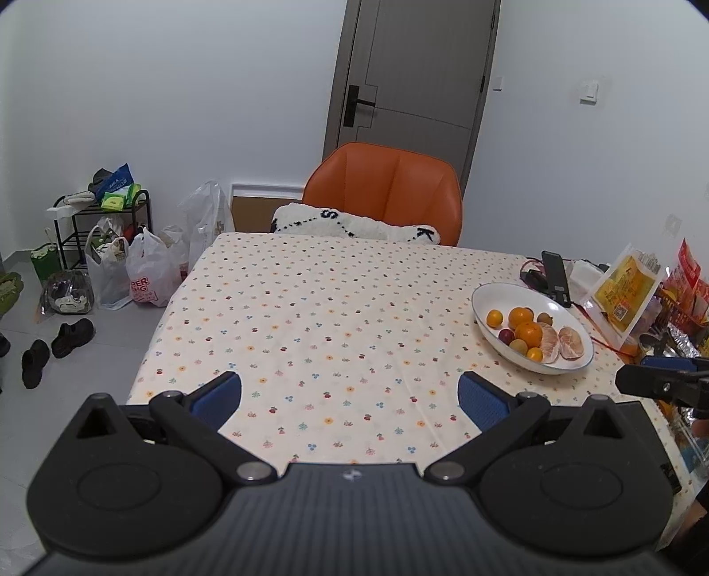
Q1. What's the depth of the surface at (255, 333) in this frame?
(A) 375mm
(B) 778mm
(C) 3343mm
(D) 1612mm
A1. A

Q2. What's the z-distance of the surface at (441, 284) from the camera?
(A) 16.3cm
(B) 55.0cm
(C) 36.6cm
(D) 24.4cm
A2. B

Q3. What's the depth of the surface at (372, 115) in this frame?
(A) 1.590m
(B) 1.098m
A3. A

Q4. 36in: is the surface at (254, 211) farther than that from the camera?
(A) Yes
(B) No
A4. A

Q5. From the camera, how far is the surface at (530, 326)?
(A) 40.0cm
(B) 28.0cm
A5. A

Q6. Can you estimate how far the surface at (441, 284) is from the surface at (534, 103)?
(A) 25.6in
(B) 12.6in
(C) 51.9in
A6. C

